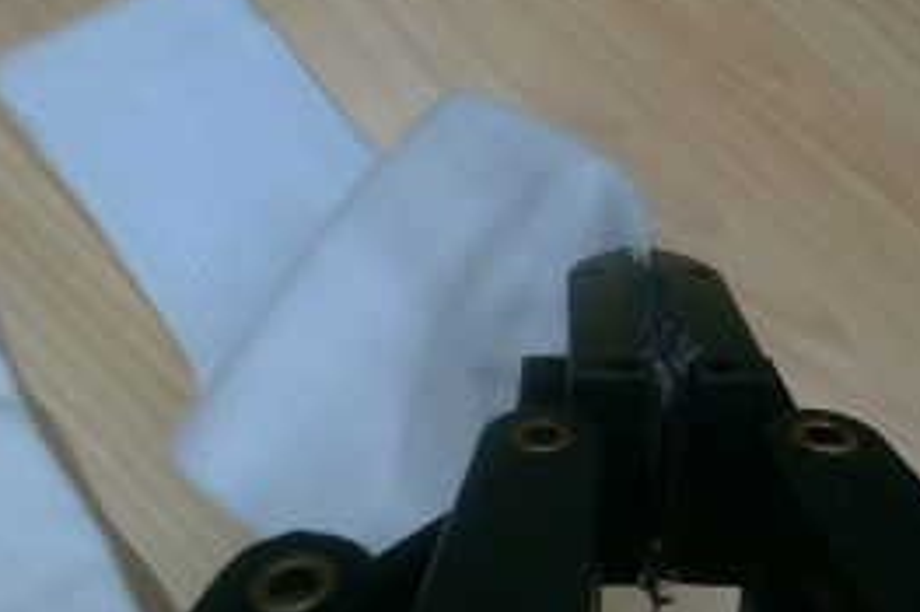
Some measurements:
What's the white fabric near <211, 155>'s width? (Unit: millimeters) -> Around 68 millimeters across.
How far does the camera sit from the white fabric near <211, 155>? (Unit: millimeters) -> I'd say 210 millimeters.
